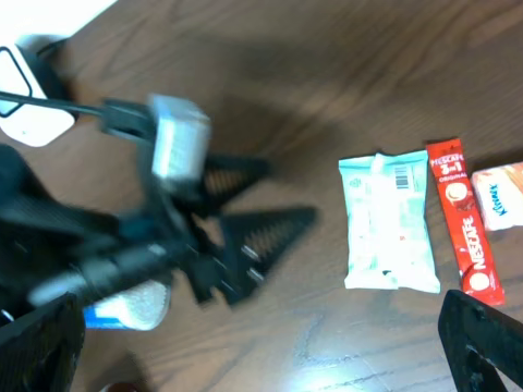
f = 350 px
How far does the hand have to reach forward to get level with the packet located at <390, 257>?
0.211 m

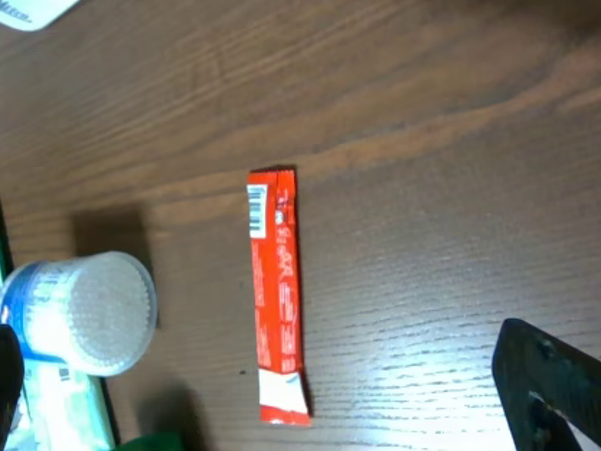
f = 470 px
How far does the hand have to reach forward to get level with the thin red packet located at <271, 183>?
0.193 m

